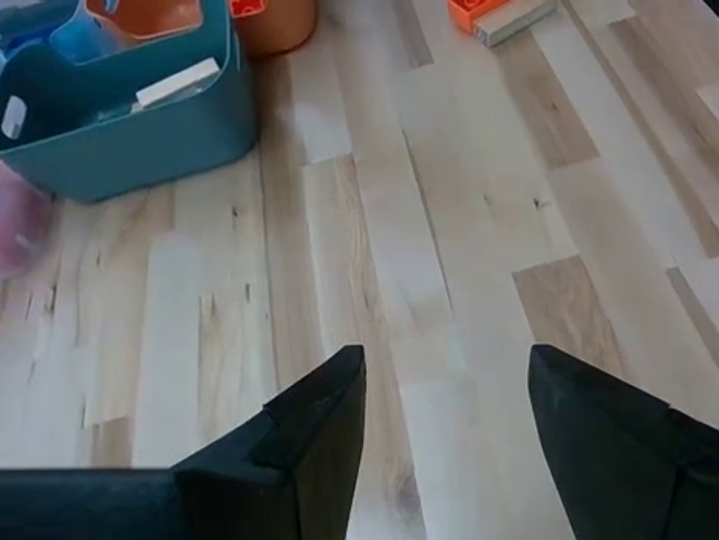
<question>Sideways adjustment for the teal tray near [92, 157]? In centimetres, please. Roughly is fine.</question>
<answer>25 centimetres left.</answer>
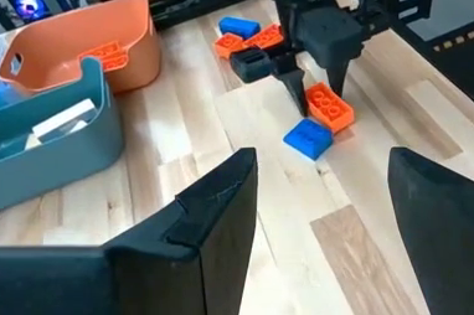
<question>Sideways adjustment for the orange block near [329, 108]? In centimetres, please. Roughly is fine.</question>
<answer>4 centimetres right.</answer>
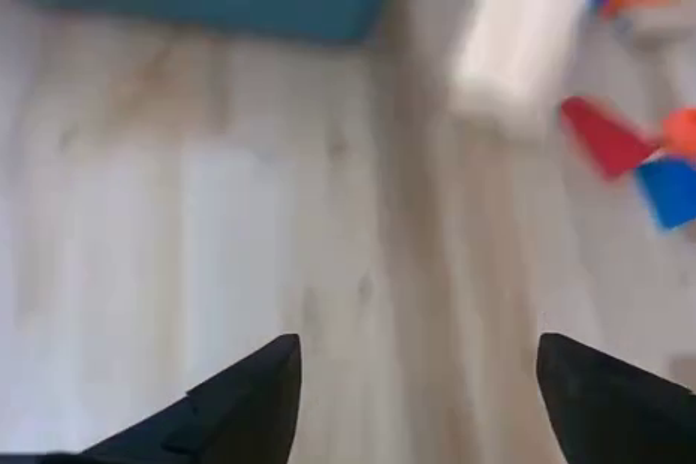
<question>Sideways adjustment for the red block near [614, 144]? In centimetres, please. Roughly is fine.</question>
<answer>14 centimetres right.</answer>
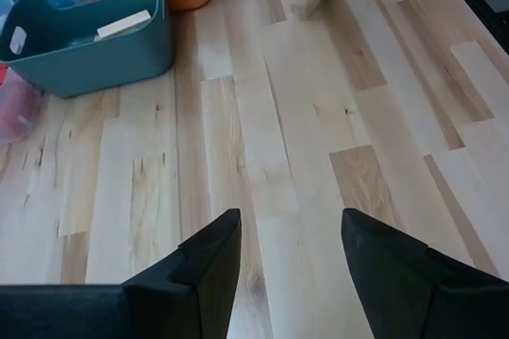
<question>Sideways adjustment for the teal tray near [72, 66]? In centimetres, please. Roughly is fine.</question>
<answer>24 centimetres left.</answer>
